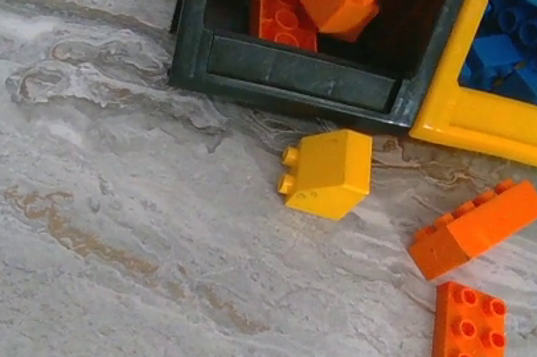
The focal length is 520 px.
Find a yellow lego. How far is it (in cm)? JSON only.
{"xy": [328, 173], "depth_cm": 23.3}
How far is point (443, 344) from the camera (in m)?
0.236
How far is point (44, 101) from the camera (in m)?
0.241
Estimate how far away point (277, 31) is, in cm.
26.7
